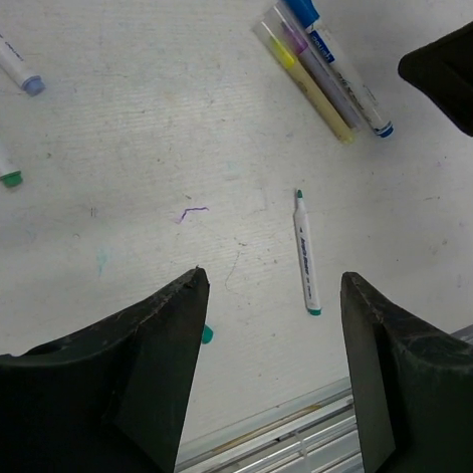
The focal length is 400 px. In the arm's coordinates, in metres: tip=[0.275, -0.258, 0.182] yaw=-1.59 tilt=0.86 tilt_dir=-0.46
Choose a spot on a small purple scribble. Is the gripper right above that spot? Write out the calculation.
Small purple scribble: at (195, 209)
Going straight down, the gripper lands at: (183, 232)
Offset right in the image ≈ 0.009 m
Offset up in the image ≈ 0.017 m
Image right, in the arm's axes = (cos(yaw), sin(yaw)) = (cos(-1.59), sin(-1.59)) = (-0.019, -1.000)
Image up, in the arm's axes = (-sin(yaw), cos(yaw)) = (1.000, -0.019)
Move = offset right * image right + offset up * image up = 0.009 * (-0.019, -1.000) + 0.017 * (1.000, -0.019) = (0.017, -0.009) m
Goal = tip + move = (0.275, -0.258) + (0.017, -0.009) = (0.292, -0.267) m
Length of the move = sqrt(0.017^2 + (-0.009)^2) = 0.019 m
Lined up (within 0.02 m)? 0.019 < 0.02, so yes
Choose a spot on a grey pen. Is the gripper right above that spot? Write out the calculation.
Grey pen: at (295, 38)
Going straight down, the gripper lands at: (183, 232)
Offset right in the image ≈ 0.087 m
Offset up in the image ≈ 0.148 m
Image right, in the arm's axes = (cos(yaw), sin(yaw)) = (cos(-1.59), sin(-1.59)) = (-0.019, -1.000)
Image up, in the arm's axes = (-sin(yaw), cos(yaw)) = (1.000, -0.019)
Move = offset right * image right + offset up * image up = 0.087 * (-0.019, -1.000) + 0.148 * (1.000, -0.019) = (0.146, -0.090) m
Goal = tip + move = (0.275, -0.258) + (0.146, -0.090) = (0.421, -0.348) m
Length of the move = sqrt(0.146^2 + (-0.090)^2) = 0.172 m
Lined up (within 0.02 m)? 0.172 >= 0.02, so no
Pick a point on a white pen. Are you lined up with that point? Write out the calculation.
White pen: at (304, 244)
Going straight down, the gripper lands at: (183, 232)
Offset right in the image ≈ 0.098 m
Offset up in the image ≈ -0.015 m
Image right, in the arm's axes = (cos(yaw), sin(yaw)) = (cos(-1.59), sin(-1.59)) = (-0.019, -1.000)
Image up, in the arm's axes = (-sin(yaw), cos(yaw)) = (1.000, -0.019)
Move = offset right * image right + offset up * image up = 0.098 * (-0.019, -1.000) + (-0.015) * (1.000, -0.019) = (-0.017, -0.098) m
Goal = tip + move = (0.275, -0.258) + (-0.017, -0.098) = (0.258, -0.356) m
Length of the move = sqrt((-0.017)^2 + (-0.098)^2) = 0.099 m
Lined up (within 0.02 m)? 0.099 >= 0.02, so no
